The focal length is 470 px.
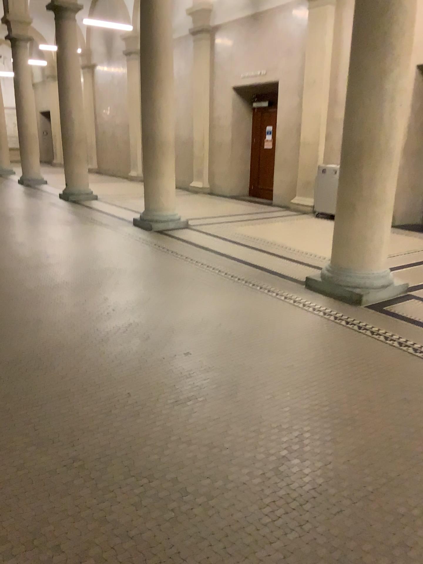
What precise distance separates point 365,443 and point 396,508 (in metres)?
0.44

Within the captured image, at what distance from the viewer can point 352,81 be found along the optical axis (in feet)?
13.5

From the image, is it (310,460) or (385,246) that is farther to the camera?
(385,246)

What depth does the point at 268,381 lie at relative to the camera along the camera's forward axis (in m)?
2.95

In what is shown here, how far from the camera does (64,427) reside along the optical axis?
2.44 metres

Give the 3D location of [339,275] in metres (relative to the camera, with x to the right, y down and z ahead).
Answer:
(1.24, 0.00, 4.50)

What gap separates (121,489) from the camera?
2.02 meters

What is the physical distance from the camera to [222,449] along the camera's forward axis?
90.4 inches

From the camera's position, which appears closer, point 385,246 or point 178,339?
point 178,339

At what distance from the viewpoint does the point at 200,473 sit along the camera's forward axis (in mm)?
2127

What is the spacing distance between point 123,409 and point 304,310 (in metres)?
2.07

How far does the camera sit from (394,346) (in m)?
3.47

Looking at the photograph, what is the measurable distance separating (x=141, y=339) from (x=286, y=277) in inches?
80.9

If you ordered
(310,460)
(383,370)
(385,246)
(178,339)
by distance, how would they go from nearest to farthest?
(310,460)
(383,370)
(178,339)
(385,246)

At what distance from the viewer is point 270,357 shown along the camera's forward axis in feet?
10.8

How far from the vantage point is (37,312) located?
395 centimetres

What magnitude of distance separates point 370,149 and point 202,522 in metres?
3.51

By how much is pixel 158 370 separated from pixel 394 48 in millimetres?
3318

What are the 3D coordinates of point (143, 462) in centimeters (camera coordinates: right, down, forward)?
(-32, 88, 219)

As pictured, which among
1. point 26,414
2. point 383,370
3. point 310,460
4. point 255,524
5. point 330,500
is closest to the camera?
point 255,524

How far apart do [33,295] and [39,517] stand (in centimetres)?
278

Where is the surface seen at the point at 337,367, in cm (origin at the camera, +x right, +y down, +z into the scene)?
(85, 62, 313)
